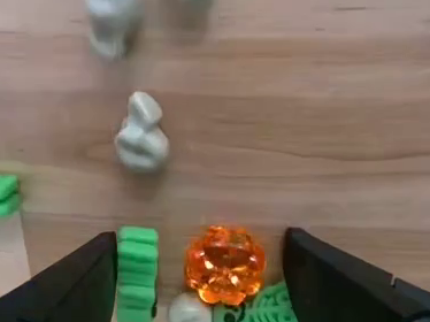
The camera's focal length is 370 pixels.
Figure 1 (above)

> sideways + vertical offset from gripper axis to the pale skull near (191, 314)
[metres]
left: 0.004, down: 0.022
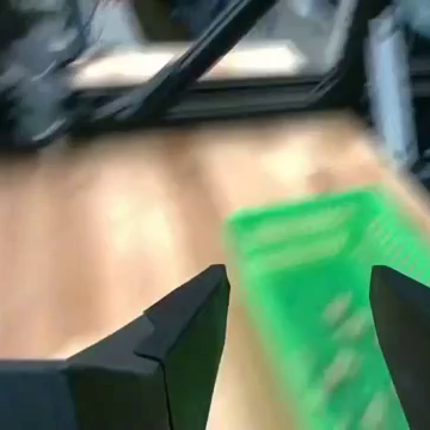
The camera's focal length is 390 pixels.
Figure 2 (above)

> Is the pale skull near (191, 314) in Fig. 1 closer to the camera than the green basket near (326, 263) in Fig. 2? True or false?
True
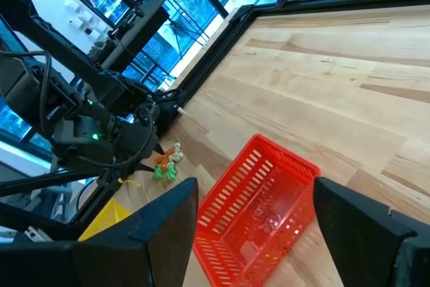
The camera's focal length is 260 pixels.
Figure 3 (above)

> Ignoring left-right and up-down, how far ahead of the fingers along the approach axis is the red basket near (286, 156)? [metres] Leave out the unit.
0.166
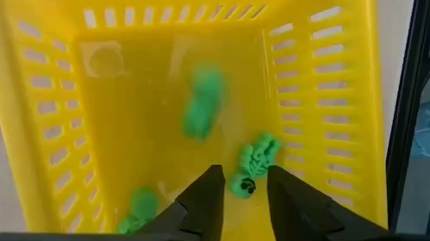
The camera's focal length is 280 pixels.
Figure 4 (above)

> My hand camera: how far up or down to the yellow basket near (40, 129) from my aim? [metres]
up: 0.031
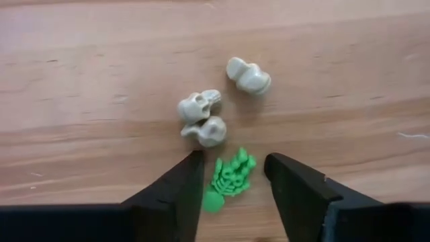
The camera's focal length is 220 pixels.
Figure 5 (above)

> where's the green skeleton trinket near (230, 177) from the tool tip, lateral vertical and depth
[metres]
left: 0.005, down: 0.005, back: 0.010
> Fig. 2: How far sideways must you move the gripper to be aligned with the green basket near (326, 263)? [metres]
right: 0.032
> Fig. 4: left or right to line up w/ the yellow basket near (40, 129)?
left
